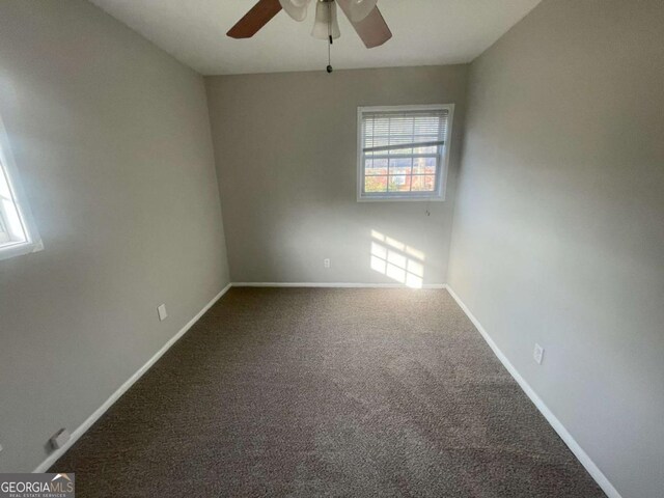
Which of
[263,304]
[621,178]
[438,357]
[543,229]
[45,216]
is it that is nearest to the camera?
[621,178]

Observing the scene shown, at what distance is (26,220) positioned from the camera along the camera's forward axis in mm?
1285

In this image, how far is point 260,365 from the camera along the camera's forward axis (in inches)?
81.2

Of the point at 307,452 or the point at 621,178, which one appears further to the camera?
the point at 307,452

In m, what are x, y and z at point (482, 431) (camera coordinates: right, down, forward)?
(0.86, 1.04, 1.50)

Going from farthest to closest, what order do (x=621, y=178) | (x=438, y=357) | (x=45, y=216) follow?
(x=438, y=357) > (x=45, y=216) > (x=621, y=178)

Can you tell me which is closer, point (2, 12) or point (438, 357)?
point (2, 12)

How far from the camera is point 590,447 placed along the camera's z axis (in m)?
1.30

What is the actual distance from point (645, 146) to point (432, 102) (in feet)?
6.81

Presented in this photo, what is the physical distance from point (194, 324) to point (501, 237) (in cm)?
293

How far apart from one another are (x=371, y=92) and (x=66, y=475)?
3.59 metres

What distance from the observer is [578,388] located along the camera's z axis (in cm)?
138

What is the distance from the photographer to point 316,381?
189 centimetres

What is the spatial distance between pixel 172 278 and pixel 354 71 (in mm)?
2710

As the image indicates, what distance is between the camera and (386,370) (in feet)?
6.51

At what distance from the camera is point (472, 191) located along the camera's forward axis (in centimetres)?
265

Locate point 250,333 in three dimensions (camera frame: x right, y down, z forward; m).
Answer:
(-0.77, 0.80, 2.49)

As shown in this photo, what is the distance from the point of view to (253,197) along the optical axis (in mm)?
3160

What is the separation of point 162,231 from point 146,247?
212 mm

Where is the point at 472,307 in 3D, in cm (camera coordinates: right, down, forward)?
(140, 58, 263)

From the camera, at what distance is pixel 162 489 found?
1.25m

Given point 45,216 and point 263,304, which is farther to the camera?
point 263,304

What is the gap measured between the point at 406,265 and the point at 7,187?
10.6 ft
